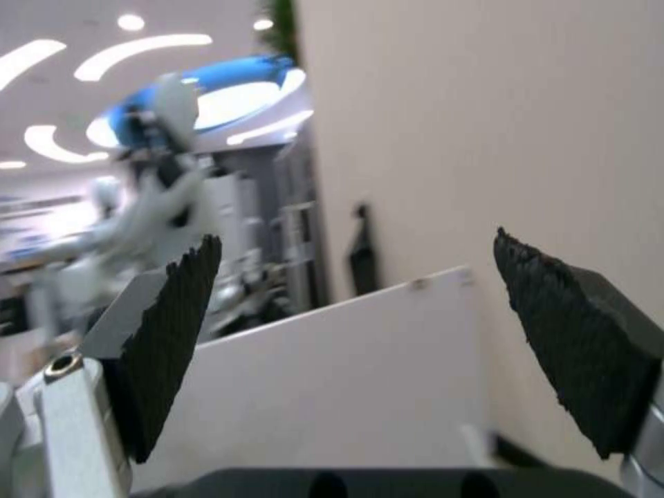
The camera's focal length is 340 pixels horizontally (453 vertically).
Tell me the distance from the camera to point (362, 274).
1460 mm
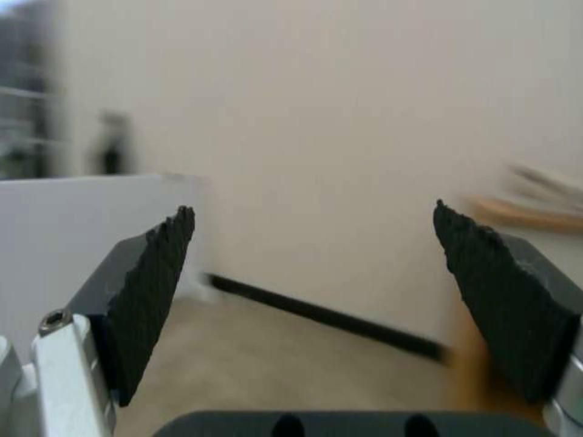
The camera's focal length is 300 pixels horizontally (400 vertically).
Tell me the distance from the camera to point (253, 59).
1149 mm
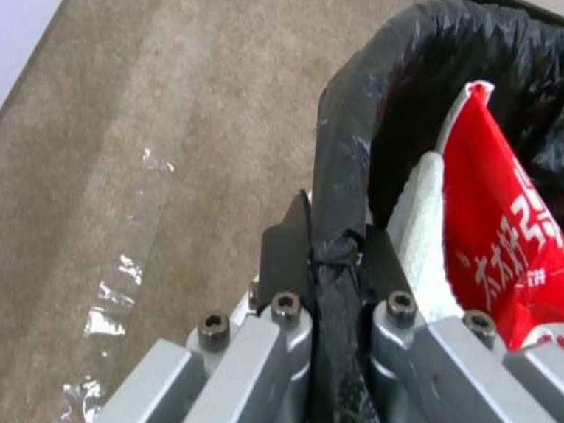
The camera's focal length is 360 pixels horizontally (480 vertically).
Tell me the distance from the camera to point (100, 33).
609 mm
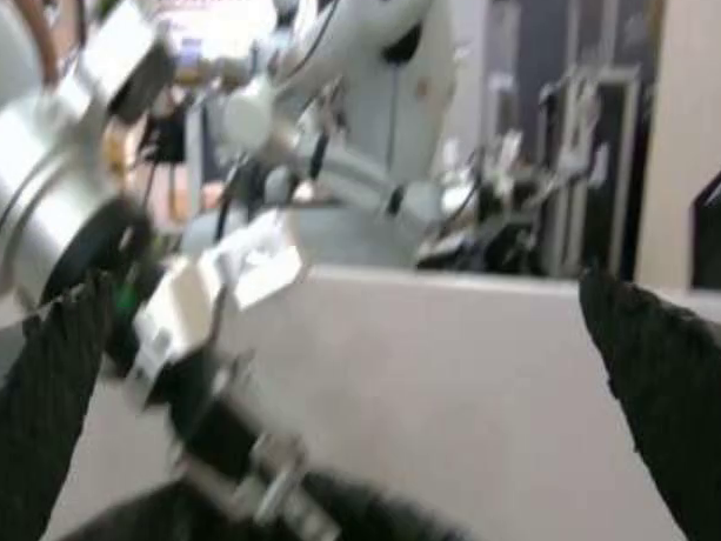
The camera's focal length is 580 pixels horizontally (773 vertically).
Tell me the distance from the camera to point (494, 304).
679 mm
